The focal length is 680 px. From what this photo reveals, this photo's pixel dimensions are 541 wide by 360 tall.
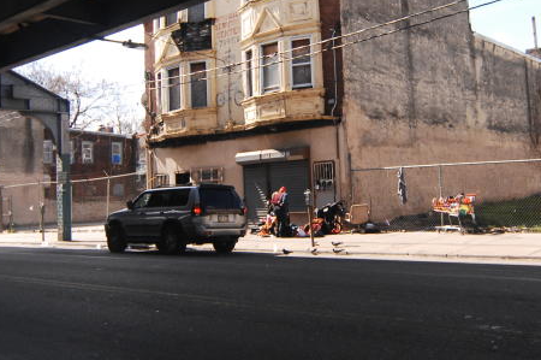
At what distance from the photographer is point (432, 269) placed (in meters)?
12.2

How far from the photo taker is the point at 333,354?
625 cm

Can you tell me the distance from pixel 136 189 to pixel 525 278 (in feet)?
158

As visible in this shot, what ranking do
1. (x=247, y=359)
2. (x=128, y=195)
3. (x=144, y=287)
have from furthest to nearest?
1. (x=128, y=195)
2. (x=144, y=287)
3. (x=247, y=359)

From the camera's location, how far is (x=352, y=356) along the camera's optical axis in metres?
6.13

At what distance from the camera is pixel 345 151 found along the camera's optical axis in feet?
80.7

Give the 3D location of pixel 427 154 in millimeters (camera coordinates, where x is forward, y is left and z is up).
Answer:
(29693, -6895, 1125)

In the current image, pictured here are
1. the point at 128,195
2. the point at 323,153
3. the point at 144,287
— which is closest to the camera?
the point at 144,287

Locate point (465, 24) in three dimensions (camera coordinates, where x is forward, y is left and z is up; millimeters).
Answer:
(33479, -9807, 7786)

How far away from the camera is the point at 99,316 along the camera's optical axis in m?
8.69

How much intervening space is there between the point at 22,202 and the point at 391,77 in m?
32.1

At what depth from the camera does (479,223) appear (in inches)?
826

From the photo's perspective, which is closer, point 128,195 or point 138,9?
point 138,9

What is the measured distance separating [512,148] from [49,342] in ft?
116

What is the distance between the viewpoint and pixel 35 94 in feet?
85.3

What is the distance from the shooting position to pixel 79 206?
168ft

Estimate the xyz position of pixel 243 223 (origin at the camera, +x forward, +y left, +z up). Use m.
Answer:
(18.50, 0.72, -1.15)

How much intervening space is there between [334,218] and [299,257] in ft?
20.8

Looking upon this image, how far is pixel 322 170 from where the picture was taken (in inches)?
985

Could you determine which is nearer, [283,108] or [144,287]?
[144,287]

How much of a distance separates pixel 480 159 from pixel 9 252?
76.0ft

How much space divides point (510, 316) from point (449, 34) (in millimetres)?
26363
